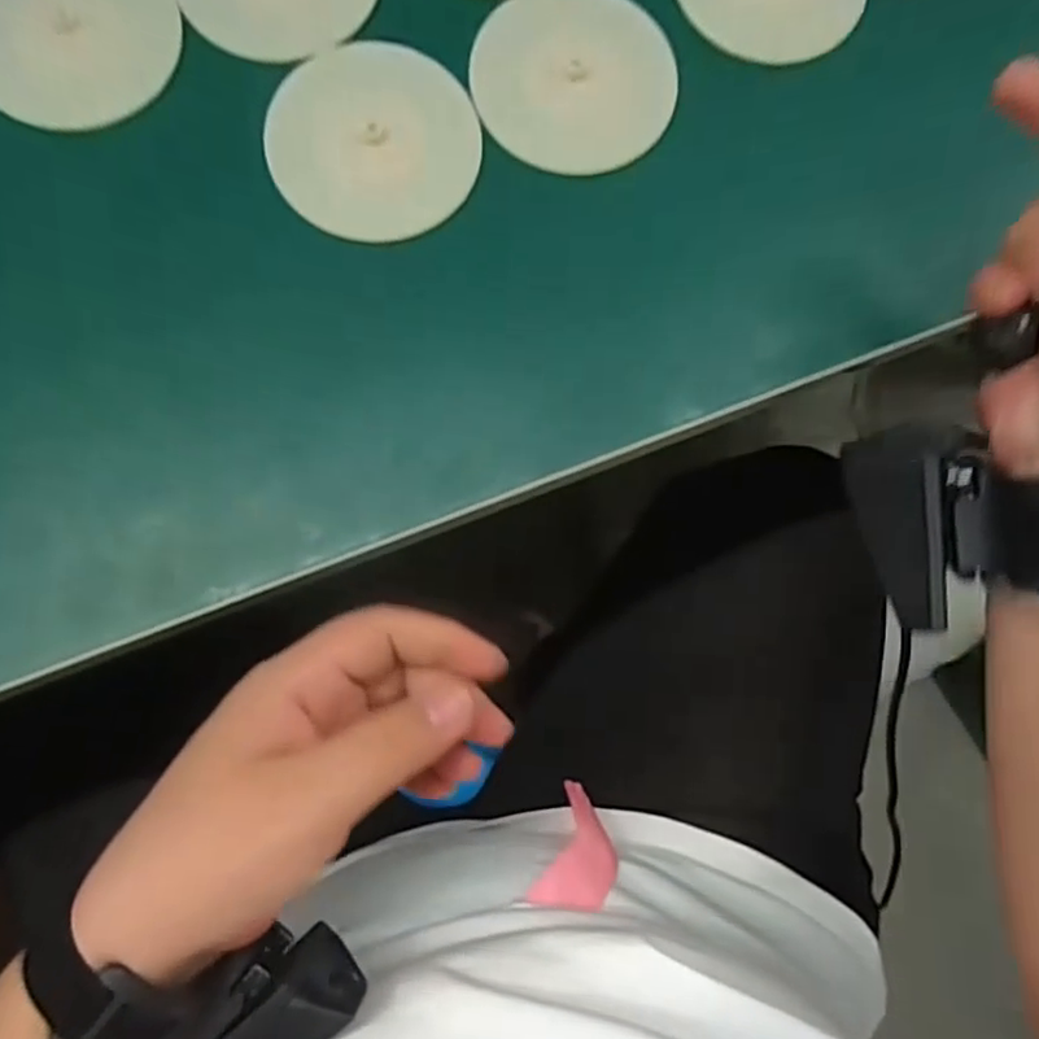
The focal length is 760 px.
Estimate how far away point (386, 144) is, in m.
0.309
